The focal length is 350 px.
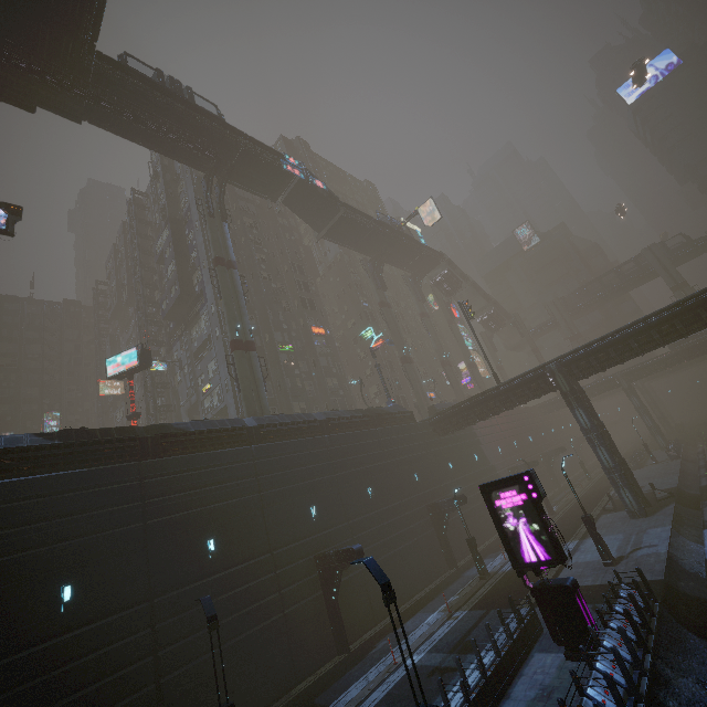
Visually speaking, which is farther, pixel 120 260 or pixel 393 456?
pixel 120 260

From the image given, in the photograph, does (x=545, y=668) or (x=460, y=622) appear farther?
(x=460, y=622)

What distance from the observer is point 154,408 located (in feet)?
136

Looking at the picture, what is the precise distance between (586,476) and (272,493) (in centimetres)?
4968

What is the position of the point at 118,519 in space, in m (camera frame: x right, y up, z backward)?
(-10.34, -7.32, -15.57)

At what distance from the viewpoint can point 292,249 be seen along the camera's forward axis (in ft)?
170

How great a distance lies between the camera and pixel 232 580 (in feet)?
57.1

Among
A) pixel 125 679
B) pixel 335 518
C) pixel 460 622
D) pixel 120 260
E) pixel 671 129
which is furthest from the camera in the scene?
pixel 671 129

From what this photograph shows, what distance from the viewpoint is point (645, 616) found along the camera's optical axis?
12.2 m

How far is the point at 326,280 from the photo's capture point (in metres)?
63.1

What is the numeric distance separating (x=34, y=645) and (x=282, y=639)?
10160mm

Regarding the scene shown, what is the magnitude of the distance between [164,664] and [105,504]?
271 inches

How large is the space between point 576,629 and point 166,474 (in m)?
18.2

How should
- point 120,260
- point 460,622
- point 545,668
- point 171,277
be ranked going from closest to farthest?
point 545,668, point 460,622, point 171,277, point 120,260

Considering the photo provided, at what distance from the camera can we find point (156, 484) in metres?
17.2

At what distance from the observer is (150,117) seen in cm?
2978

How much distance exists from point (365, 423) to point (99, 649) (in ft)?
66.9

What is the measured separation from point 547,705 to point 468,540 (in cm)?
1357

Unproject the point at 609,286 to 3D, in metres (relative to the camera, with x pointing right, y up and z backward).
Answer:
(47.48, 12.41, -65.62)

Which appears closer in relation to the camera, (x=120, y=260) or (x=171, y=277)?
(x=171, y=277)

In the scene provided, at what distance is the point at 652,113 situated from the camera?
240 feet

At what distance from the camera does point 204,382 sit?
126ft

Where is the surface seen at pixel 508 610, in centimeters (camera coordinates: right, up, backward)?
(768, -1270, -1748)
